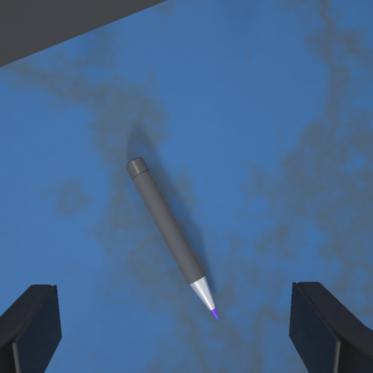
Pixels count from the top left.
- Let me know the depth of the marker near x=170, y=231.
- Approx. 19.2 cm.
- For the spot at pixel x=60, y=307 and the spot at pixel x=204, y=175, whose distance to the camera is larger?
- The spot at pixel x=204, y=175.
- The spot at pixel x=302, y=81 is how far from the camera?
- Approx. 25.3 cm.
- Is the spot at pixel x=242, y=57 set back farther from the camera than the spot at pixel x=133, y=179? Reply YES or NO.
- YES.
- Tell me if the spot at pixel x=33, y=214 is nearer to the camera than 8 cm. Reply YES or NO.
- NO.
- In this picture, how far from the camera is the spot at pixel x=275, y=148?
- Approx. 23.5 cm.
- Not the pixel distance, the real one: how far is the marker near x=170, y=231 from the spot at pixel x=302, y=81?
- Approx. 16.0 cm.
